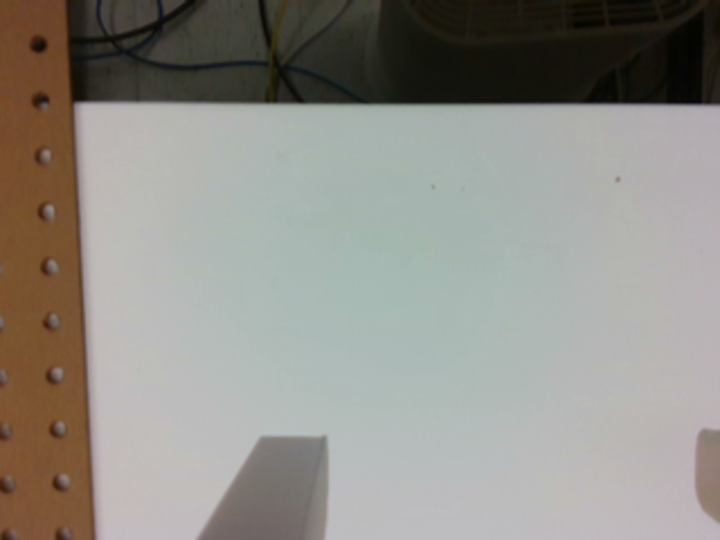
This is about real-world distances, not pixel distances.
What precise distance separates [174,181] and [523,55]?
2.132 ft

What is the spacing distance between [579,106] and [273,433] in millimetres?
207

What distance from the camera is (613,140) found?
1.049ft

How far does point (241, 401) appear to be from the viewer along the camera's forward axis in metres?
0.32

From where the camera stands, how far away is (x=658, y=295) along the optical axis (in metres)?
0.32

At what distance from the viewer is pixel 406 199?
1.049 feet

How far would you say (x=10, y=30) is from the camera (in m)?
0.31

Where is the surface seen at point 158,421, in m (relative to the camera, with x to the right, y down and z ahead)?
(-0.095, 0.072, 0.323)

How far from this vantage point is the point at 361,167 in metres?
0.32

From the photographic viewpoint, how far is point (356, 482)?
32.5 centimetres

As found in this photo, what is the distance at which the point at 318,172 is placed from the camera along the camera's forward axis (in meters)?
0.32

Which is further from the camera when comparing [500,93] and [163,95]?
[163,95]

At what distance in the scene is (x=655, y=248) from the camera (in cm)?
32.2

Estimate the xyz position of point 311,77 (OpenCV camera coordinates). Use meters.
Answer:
(-0.091, -0.346, 1.255)

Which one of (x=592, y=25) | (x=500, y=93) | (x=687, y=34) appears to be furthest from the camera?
(x=687, y=34)

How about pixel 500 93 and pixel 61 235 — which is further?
pixel 500 93

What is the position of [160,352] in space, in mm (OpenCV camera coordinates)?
(-93, 39, 322)

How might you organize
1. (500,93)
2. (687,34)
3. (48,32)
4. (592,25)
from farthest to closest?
(687,34) → (500,93) → (592,25) → (48,32)

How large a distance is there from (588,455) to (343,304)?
0.442 feet

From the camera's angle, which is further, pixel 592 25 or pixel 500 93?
pixel 500 93

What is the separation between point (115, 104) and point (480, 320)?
195 mm

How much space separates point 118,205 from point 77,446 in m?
0.11

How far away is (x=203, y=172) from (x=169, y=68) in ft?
3.39
